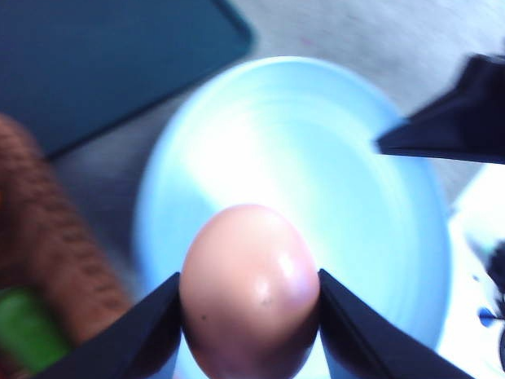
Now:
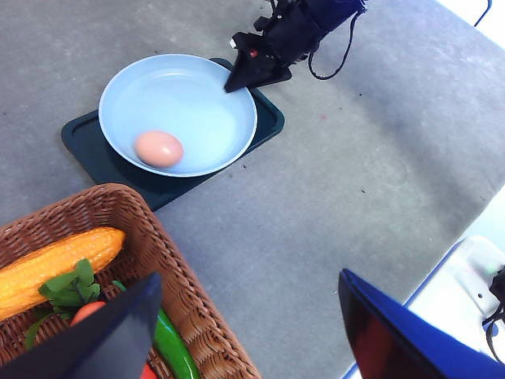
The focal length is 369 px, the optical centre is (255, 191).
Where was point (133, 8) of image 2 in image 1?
out of view
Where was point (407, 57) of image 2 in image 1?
out of view
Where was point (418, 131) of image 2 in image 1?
[414, 71]
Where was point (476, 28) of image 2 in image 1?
out of view
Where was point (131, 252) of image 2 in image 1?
[8, 221]
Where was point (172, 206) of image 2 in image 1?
[82, 149]
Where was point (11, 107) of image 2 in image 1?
out of view
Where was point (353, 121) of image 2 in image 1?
[341, 48]
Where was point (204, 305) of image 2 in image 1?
hidden
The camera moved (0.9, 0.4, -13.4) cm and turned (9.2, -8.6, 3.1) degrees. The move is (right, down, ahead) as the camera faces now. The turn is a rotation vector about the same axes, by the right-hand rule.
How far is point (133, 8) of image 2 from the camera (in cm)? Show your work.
Same point in image 1: out of view, so can't triangulate
Depth by eye: about 63.2 cm
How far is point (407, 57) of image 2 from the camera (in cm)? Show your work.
Same point in image 1: out of view, so can't triangulate
Depth by eye: about 69.8 cm
